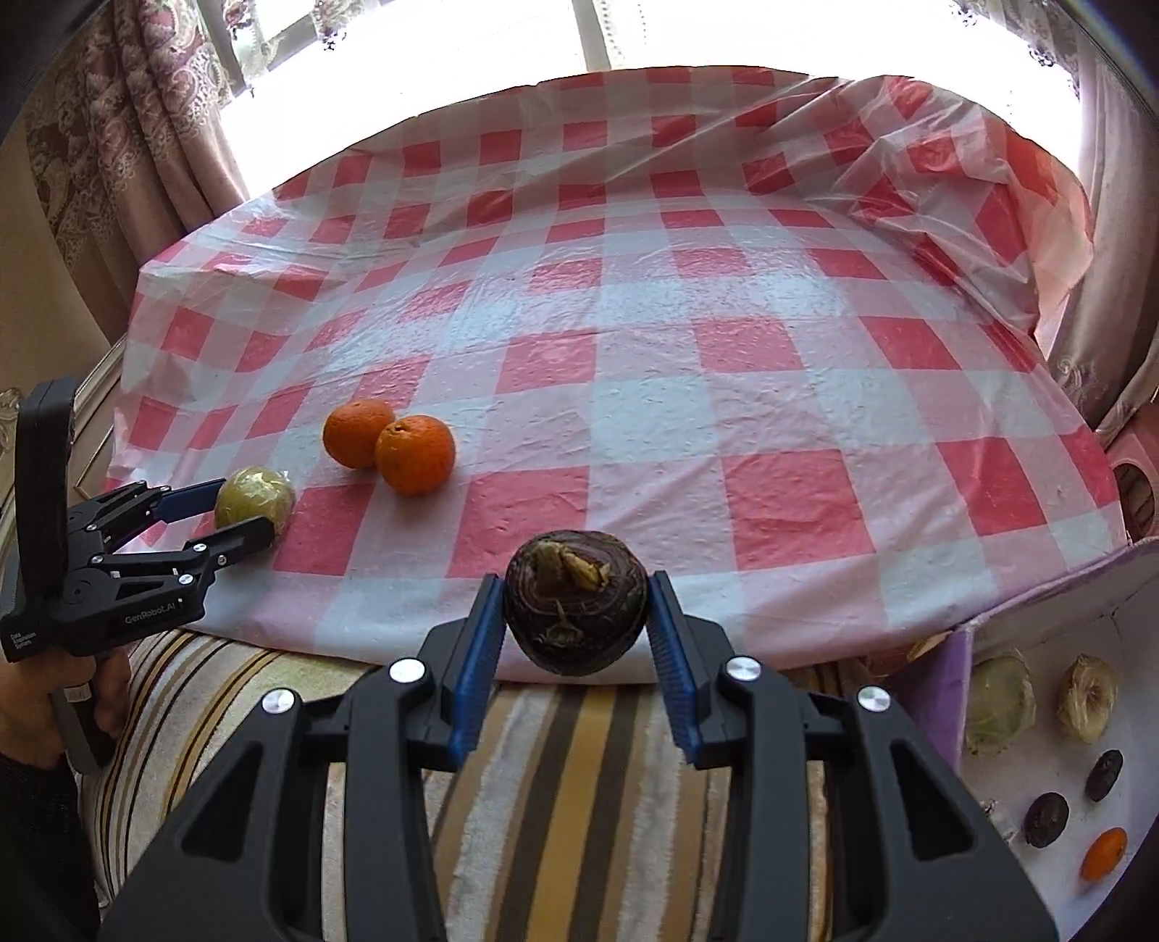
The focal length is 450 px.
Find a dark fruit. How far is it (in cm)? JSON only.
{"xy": [577, 587], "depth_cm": 10.5}
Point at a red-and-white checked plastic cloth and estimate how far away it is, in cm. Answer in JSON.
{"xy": [722, 319], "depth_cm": 25.1}
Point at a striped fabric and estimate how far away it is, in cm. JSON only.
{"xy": [577, 829], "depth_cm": 9.8}
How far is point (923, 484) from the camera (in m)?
0.15
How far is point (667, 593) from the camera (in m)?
0.10
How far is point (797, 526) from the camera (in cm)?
15.8
